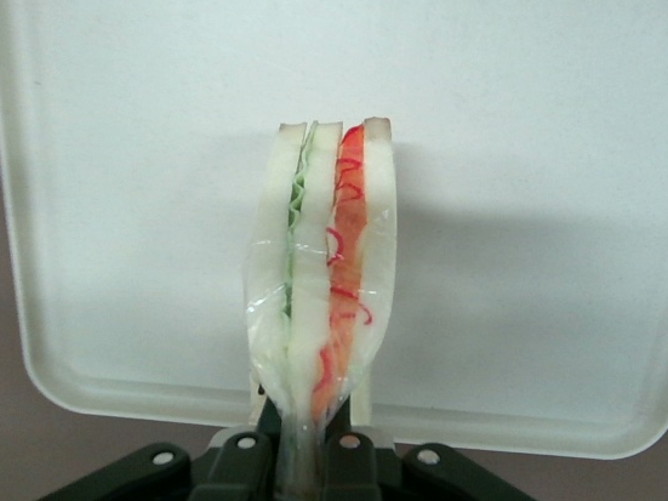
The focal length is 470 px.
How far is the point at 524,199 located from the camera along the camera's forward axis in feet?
0.804

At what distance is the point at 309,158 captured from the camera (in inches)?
6.55

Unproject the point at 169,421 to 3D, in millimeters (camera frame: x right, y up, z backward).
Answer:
(-104, -108, -297)

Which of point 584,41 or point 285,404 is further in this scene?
point 584,41

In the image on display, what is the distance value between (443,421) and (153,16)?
272mm

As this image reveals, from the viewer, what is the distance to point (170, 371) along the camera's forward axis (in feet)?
0.934

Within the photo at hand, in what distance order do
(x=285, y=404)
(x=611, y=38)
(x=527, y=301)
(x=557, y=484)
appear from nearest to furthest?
(x=285, y=404)
(x=611, y=38)
(x=527, y=301)
(x=557, y=484)

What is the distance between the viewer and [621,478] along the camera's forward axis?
290mm

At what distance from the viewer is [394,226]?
0.149 m

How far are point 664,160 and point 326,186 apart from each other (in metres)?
0.191

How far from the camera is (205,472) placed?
112mm

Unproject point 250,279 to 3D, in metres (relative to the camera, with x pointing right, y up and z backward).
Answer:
(-0.025, -0.009, -0.142)

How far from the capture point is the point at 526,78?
0.229 metres

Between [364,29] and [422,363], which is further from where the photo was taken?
[422,363]

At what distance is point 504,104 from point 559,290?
0.349 ft

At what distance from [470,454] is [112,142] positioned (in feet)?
0.906

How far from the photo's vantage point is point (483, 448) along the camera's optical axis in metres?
0.285

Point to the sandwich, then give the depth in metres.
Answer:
(324, 275), 0.141 metres

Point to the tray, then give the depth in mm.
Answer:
[561,200], 244 mm
